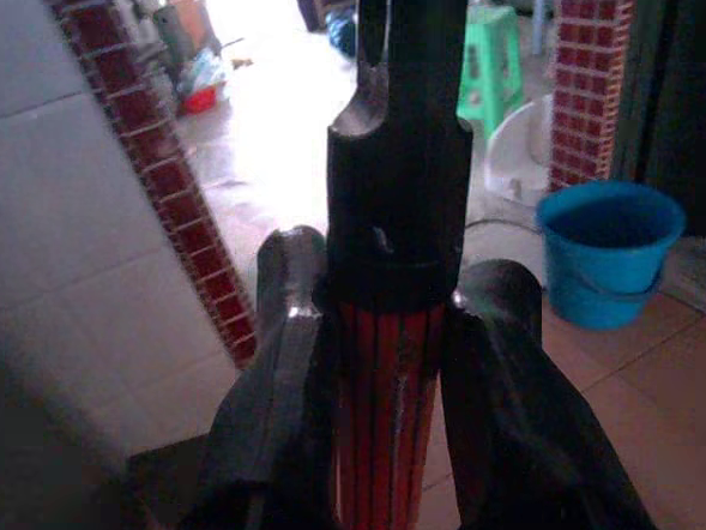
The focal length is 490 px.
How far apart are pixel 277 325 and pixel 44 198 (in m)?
0.699

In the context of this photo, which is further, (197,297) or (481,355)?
(197,297)

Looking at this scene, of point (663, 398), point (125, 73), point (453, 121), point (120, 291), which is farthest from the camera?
point (663, 398)

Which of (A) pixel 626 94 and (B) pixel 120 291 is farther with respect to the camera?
(A) pixel 626 94

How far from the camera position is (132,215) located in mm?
700

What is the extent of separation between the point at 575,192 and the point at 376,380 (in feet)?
3.719

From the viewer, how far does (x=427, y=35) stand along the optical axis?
6.1 centimetres

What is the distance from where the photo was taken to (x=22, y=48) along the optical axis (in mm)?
565

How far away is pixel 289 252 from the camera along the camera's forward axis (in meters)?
0.098

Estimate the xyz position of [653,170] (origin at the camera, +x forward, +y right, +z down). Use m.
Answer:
(1.159, 0.714, -0.224)

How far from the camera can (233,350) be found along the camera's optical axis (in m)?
0.878

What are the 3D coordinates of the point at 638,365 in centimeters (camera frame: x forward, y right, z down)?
(97.3, 57.2, 20.0)

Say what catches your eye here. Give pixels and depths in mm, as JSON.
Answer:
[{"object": "red dustpan handle", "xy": [386, 393], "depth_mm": 90}]

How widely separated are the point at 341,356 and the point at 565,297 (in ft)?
3.522

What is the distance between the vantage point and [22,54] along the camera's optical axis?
567mm

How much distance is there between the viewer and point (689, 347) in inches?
38.68

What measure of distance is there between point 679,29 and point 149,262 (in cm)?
110.0

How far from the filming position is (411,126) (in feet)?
0.212
